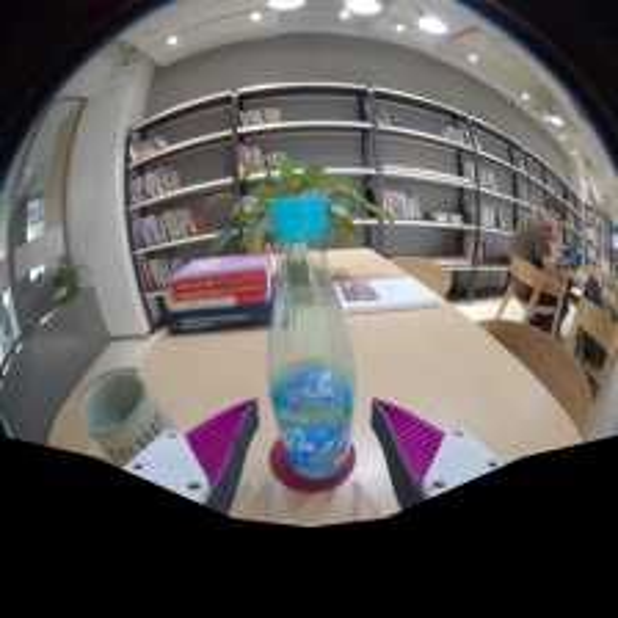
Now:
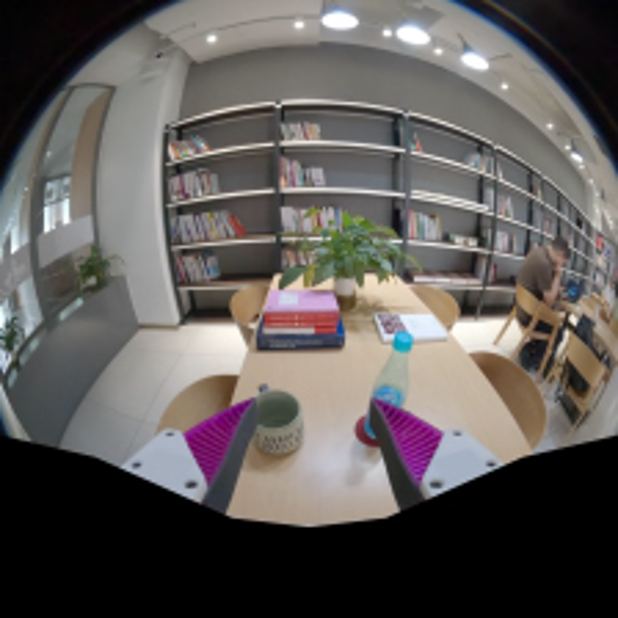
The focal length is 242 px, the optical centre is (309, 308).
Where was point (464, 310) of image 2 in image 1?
[455, 293]
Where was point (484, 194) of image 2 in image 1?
[463, 168]
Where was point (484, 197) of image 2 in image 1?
[463, 170]
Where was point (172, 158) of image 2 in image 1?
[133, 160]
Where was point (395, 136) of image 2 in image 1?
[362, 114]
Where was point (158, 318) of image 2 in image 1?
[128, 329]
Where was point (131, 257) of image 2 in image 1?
[98, 266]
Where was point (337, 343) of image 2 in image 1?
[268, 316]
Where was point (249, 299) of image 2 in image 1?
hidden
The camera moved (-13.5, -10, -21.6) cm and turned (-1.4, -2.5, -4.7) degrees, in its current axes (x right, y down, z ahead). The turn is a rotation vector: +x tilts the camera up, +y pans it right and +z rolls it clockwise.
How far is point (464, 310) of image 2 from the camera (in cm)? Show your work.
In image 1: (455, 293)
Lens distortion: too large to triangulate
Depth by eye ≈ 251.1 cm
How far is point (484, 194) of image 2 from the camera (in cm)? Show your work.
In image 1: (463, 168)
Lens distortion: too large to triangulate
Depth by eye ≈ 189.0 cm
